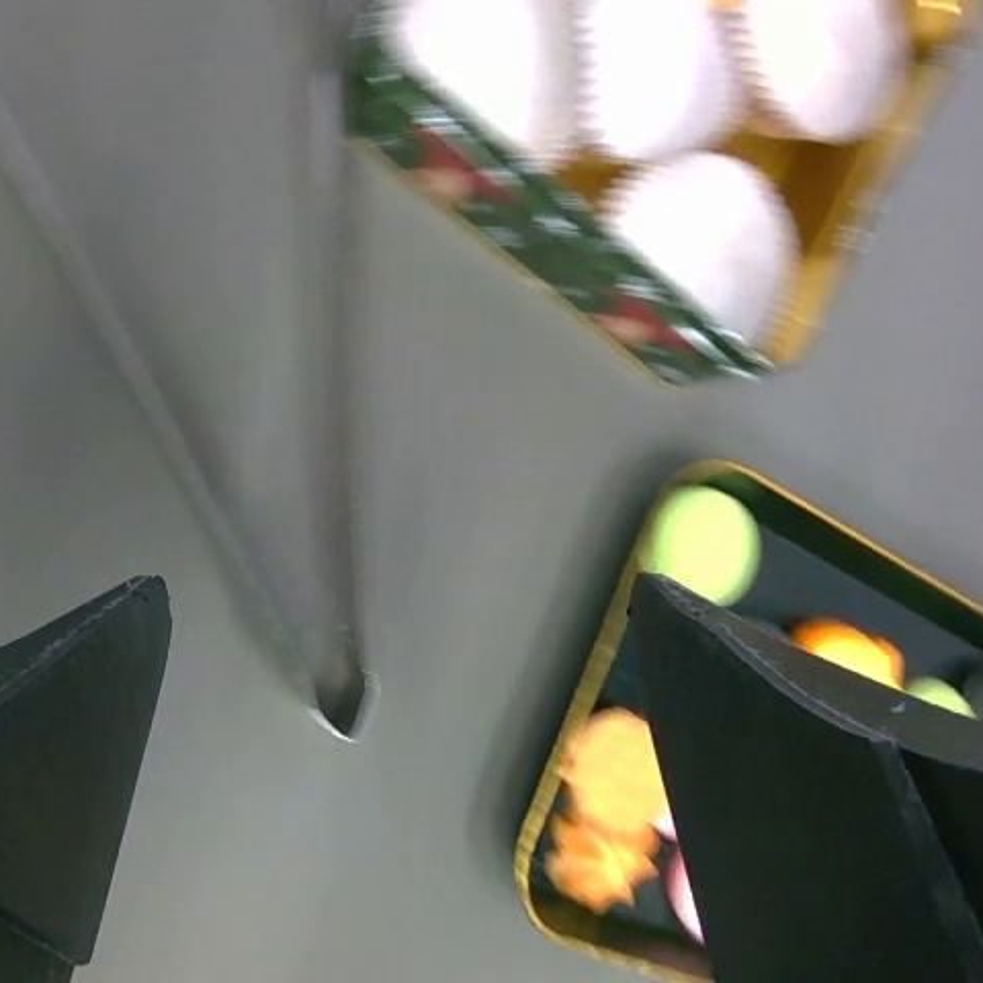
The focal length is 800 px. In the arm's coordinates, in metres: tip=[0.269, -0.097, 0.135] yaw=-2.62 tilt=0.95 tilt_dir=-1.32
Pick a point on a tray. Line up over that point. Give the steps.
Tray: at (943, 633)
Where the gripper would land: (272, 560)
Offset right in the picture ≈ 0.301 m
Offset up in the picture ≈ -0.040 m
Picture right, in the arm's axes = (cos(yaw), sin(yaw)) = (cos(-2.62), sin(-2.62)) = (-0.867, -0.498)
Picture up, in the arm's axes = (-sin(yaw), cos(yaw)) = (0.498, -0.867)
Move = offset right × picture right + offset up × picture up = 0.301 × (-0.867, -0.498) + (-0.040) × (0.498, -0.867) = (-0.281, -0.115) m
New position = tip + move = (0.269, -0.097) + (-0.281, -0.115) = (-0.012, -0.212) m
Length of the move = √((-0.281)² + (-0.115)²) = 0.304 m
Lined up already (within 0.02 m)? 0.304 ≥ 0.02, so no
